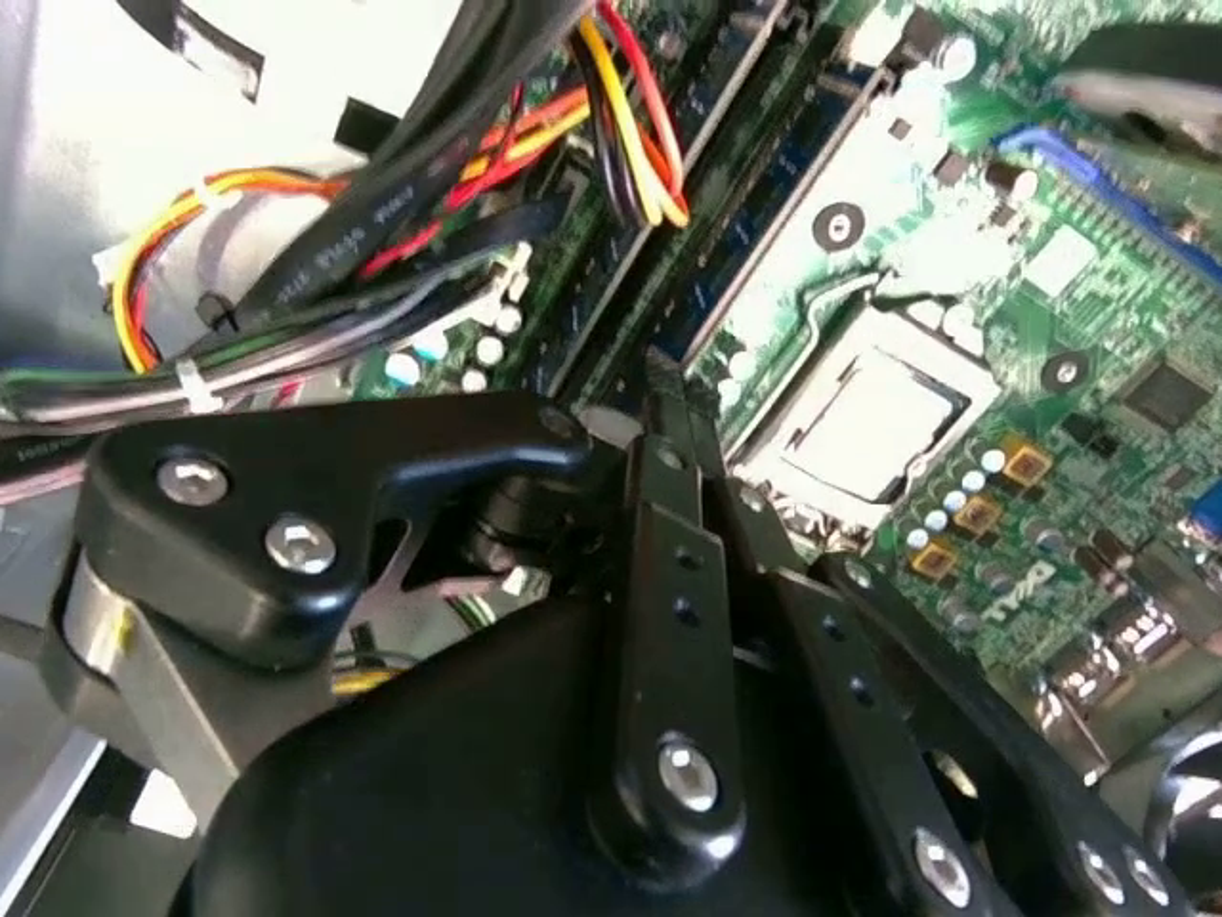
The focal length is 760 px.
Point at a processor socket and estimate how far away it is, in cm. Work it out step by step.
Position in the image: (888, 396)
Endpoints: (798, 502), (937, 337)
Apparent size = √((937 - 798)² + (502 - 337)²) = 216 px
Physical size ≈ 5.3 cm
Distance from the camera = focal length × physical size / apparent size = 760 × 5.3 / 216 = 18.6 cm
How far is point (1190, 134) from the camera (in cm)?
11.4
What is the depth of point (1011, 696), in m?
0.26
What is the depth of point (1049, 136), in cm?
14.4
